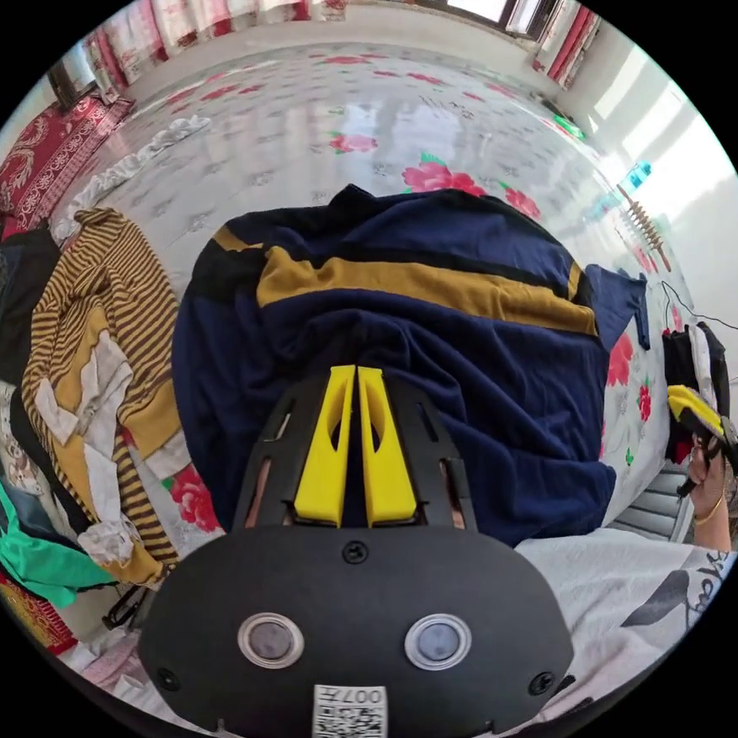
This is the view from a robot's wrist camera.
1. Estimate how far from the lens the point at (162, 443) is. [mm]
191 millimetres
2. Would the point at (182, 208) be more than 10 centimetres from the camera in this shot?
yes
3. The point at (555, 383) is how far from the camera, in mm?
254 millimetres
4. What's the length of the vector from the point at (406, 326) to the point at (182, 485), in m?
0.297 metres
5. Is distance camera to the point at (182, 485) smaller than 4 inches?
no
